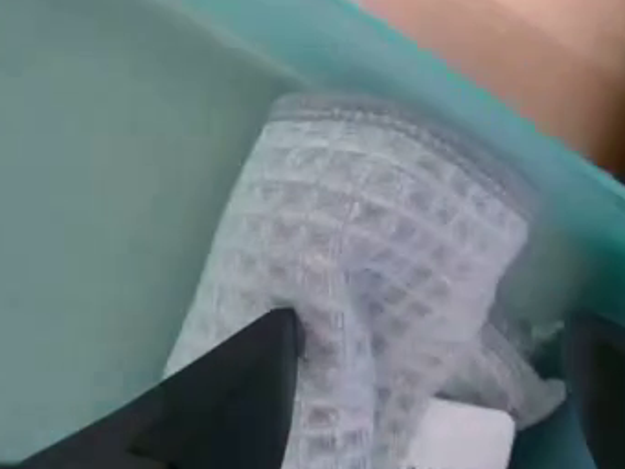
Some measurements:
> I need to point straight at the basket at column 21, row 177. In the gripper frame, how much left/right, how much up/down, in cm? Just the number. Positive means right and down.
[-9.1, -2.1]
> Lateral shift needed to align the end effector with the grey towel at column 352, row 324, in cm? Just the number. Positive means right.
-1.7
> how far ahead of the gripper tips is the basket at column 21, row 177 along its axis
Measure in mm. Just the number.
30
